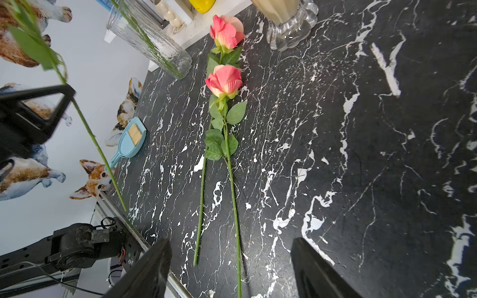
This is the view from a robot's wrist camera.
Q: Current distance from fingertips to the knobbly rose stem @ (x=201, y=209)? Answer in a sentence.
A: The knobbly rose stem @ (x=201, y=209) lies roughly 10.3 inches from the fingertips.
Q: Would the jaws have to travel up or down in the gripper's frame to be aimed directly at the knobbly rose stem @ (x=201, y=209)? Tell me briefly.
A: Move the gripper down.
